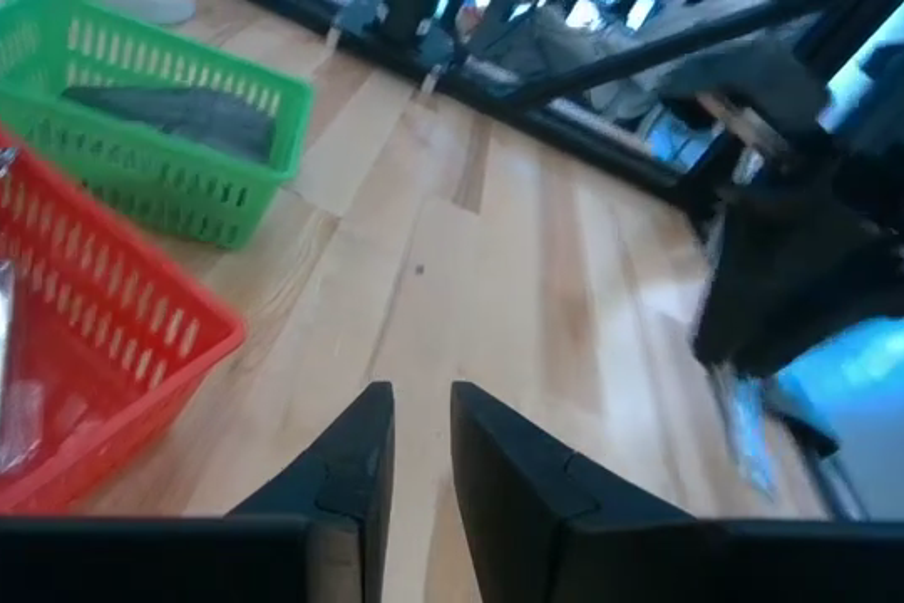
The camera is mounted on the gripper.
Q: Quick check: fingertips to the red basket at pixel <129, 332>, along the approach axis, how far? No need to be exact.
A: Approx. 8 cm.
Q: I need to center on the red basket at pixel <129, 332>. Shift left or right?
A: I'd say left.
